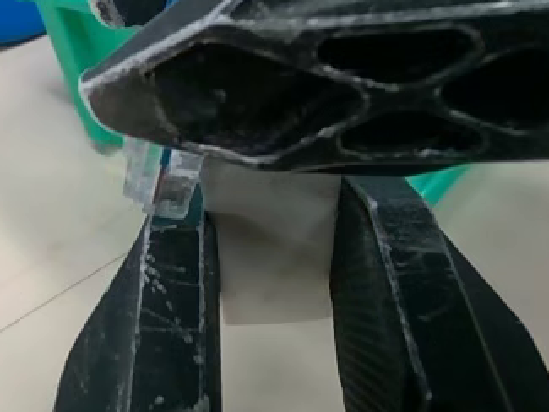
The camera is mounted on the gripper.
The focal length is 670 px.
The distance between the lens and the tiny white plastic coupler at pixel (264, 257) is 86 mm.
The distance between the lens and point (399, 350) is 62 mm.
The distance between the lens and point (75, 66) is 223 mm.
The distance between the lens and point (147, 0) is 71 mm.
The distance between the lens and point (289, 287) is 91 mm.
